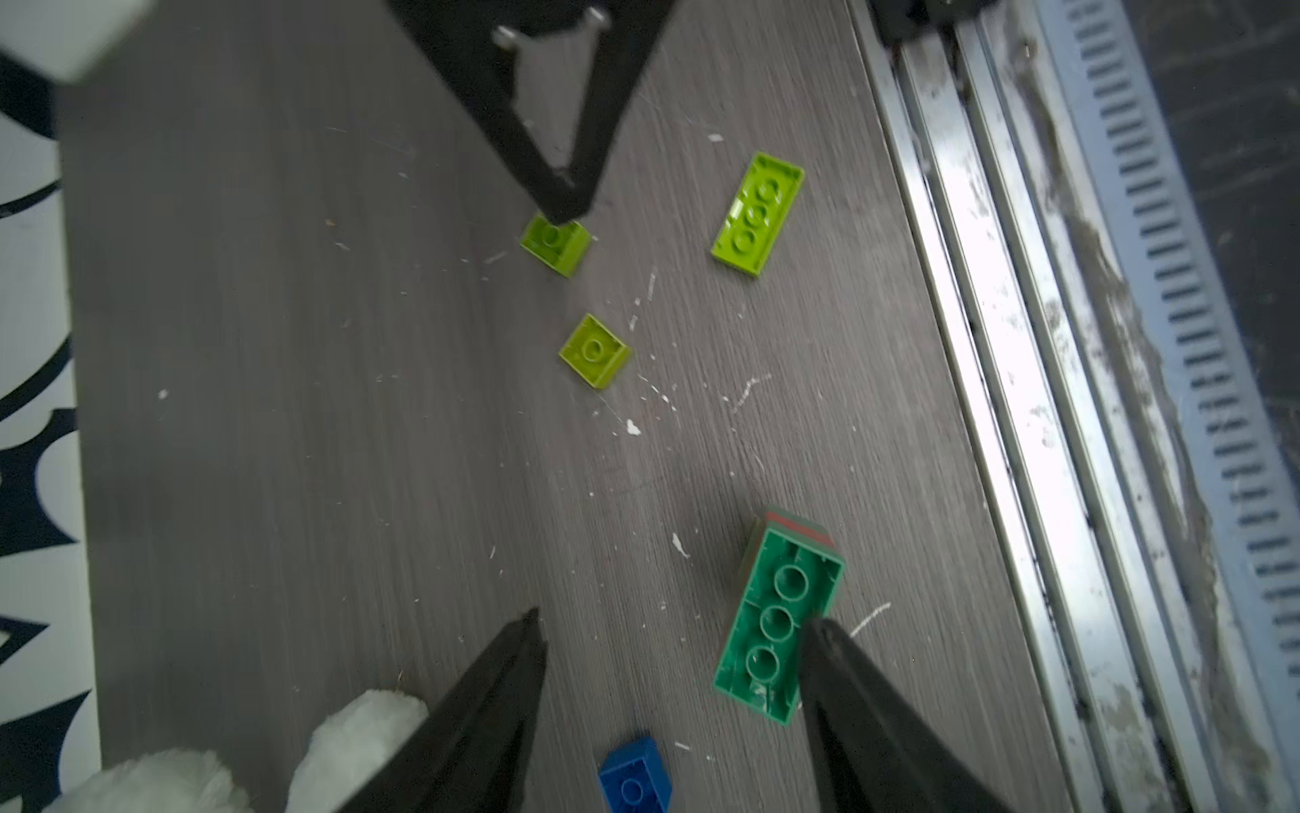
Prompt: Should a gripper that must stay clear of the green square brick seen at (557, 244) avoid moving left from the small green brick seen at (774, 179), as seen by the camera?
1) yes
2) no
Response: 1) yes

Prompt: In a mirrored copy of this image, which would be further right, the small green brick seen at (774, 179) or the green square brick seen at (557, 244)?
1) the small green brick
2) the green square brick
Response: 2) the green square brick

